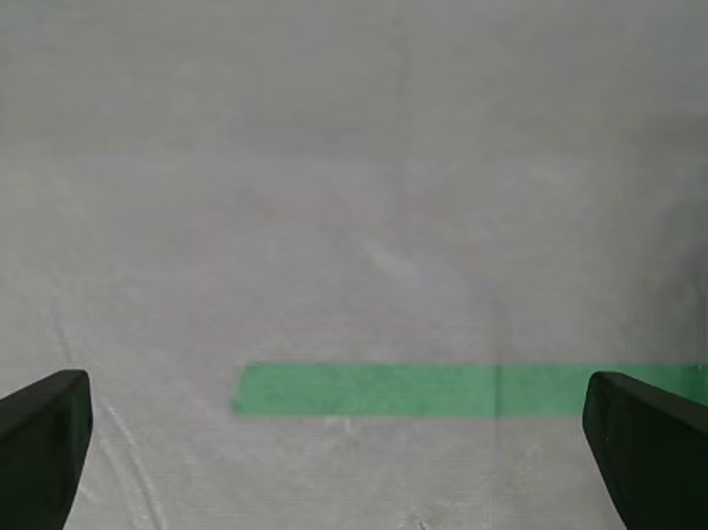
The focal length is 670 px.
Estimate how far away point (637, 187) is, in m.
0.243
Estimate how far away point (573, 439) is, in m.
0.242
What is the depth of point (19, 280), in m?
0.241
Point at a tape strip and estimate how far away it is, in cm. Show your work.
Position in the image: (273, 390)
Opposite edges: (471, 366), (471, 417)
Span in pixels = 417 - 366 = 51 px
Physical span: about 1.9 cm
Distance = focal length * physical span / span in pixels = 670 * 1.9 / 51 = 25.0 cm
